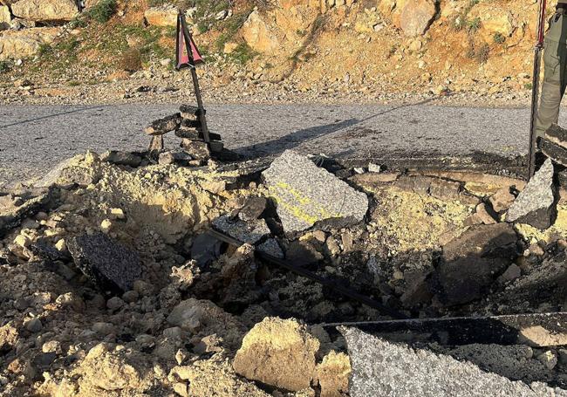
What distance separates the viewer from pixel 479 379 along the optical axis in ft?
8.33

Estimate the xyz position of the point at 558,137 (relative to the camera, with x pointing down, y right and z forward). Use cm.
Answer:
(-67, 302, 529)

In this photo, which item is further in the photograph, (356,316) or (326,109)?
(326,109)

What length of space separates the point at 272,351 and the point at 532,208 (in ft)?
11.8

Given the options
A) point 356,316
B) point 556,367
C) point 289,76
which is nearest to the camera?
point 556,367

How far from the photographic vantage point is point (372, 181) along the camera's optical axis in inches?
232

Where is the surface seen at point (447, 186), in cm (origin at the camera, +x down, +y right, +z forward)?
(-14, 193, 566)

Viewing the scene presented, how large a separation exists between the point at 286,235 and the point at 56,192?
2.64m

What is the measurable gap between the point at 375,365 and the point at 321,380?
325mm

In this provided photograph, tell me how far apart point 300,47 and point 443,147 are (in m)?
6.54

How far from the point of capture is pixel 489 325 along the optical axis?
3326 millimetres

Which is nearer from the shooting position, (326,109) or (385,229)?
(385,229)

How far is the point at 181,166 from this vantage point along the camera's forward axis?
6246mm

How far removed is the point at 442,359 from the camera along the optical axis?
261 cm

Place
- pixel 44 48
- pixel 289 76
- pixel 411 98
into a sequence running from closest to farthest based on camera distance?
pixel 411 98 < pixel 289 76 < pixel 44 48

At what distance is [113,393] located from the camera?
281cm

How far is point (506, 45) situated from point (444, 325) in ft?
30.3

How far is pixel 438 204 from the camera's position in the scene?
560cm

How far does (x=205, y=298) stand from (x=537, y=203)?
360cm

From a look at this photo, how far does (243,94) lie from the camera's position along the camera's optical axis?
10.6 metres

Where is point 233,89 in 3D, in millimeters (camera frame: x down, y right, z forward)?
(-2517, -1158, 11141)

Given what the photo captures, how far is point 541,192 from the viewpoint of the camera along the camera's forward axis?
5.12m

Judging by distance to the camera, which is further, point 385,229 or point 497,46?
point 497,46
